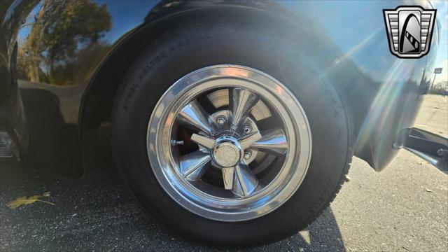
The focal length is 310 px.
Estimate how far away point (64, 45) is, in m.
0.749
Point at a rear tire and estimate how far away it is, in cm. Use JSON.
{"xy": [255, 57], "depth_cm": 73.1}
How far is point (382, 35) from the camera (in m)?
0.729
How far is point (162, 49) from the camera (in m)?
0.747
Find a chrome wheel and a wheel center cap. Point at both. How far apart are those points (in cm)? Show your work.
Chrome wheel: at (228, 143), depth ≈ 80.4 cm
Wheel center cap: at (227, 152), depth ≈ 80.9 cm
Gap in the image plane ≈ 2.2 cm
Depth gap = 80.9 - 80.4 = 0.5 cm
Straight-line distance = √(gap in the image plane² + depth gap²) = √(2.2² + 0.5²) = 2.3 cm
